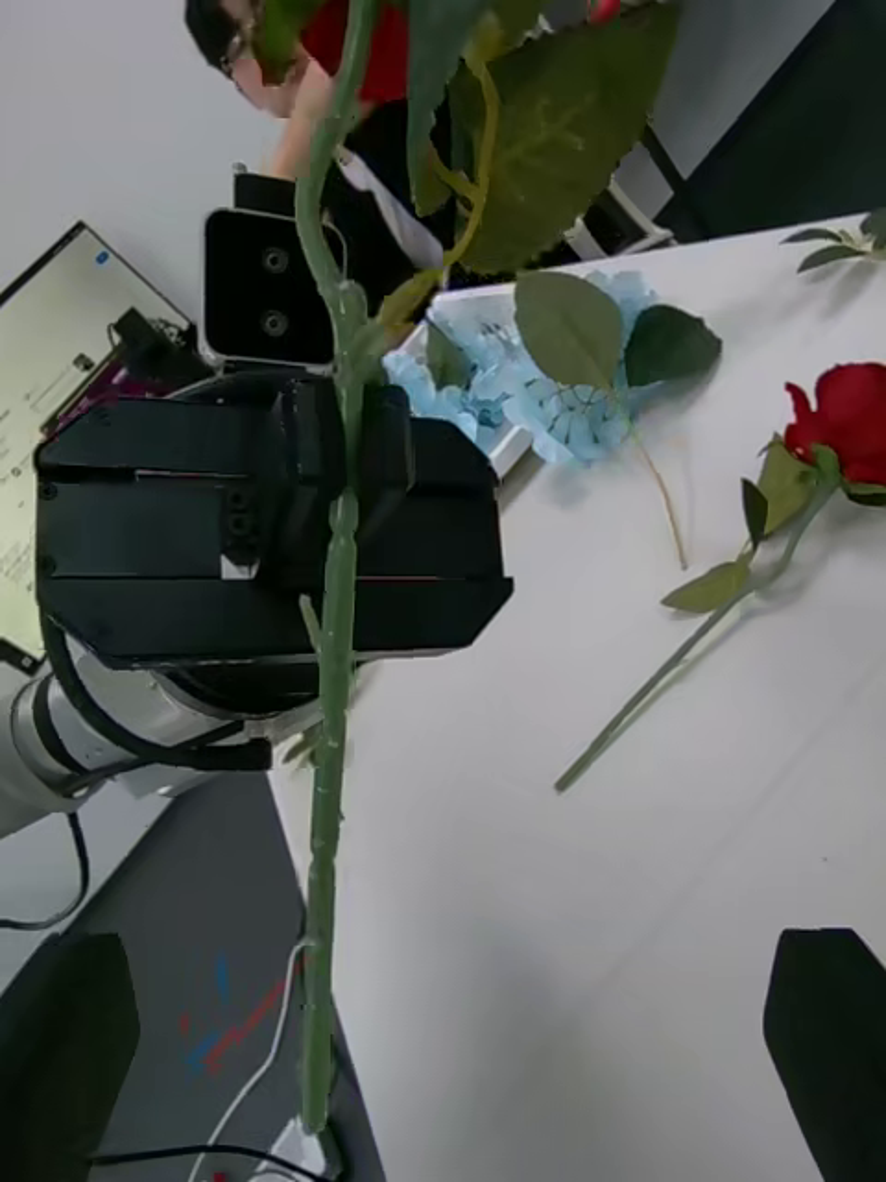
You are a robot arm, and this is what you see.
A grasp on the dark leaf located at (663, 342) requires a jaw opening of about 7.6cm.
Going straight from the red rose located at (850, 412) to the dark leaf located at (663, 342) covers 27.5cm.
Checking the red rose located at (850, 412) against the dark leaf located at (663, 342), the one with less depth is the red rose.
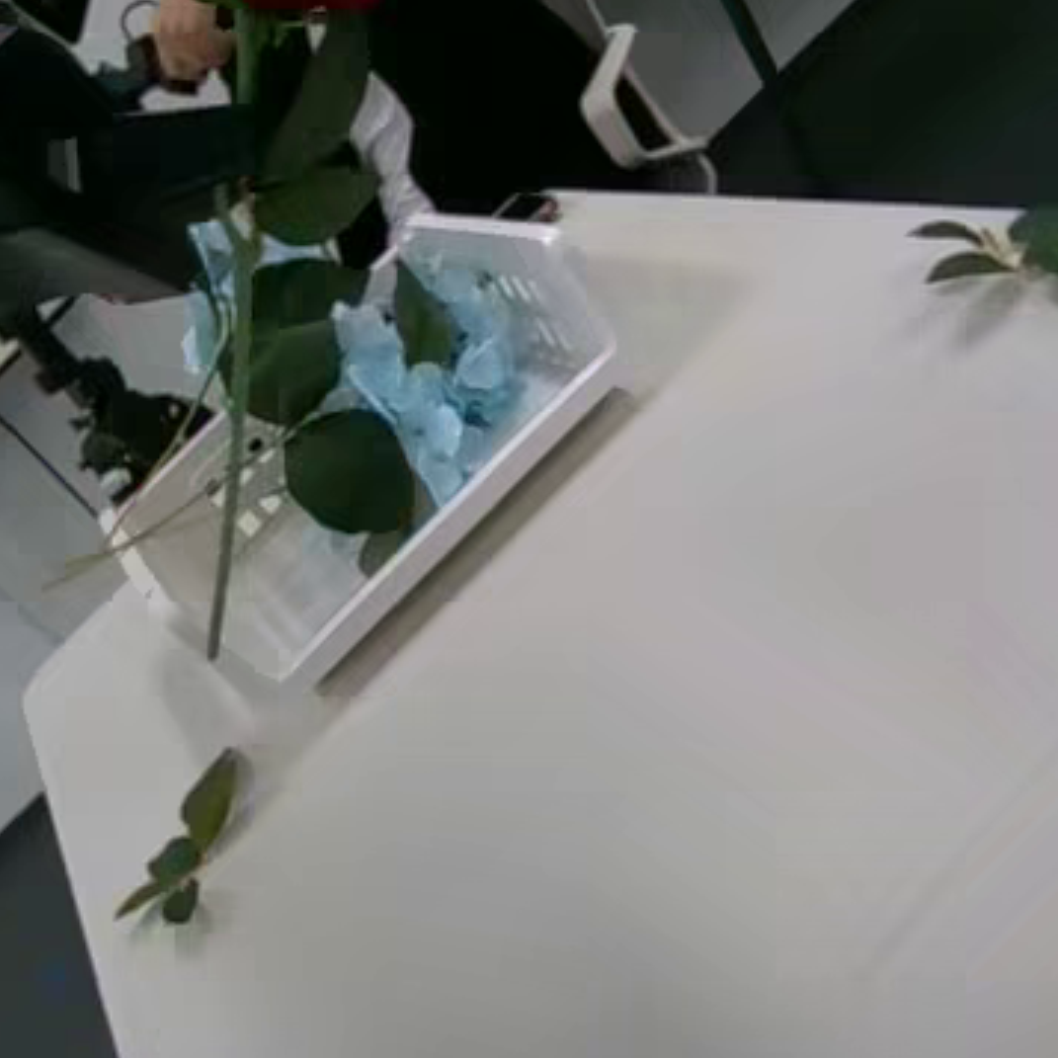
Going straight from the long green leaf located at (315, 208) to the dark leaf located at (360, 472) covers 40.9cm.
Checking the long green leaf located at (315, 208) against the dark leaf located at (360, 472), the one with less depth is the long green leaf.
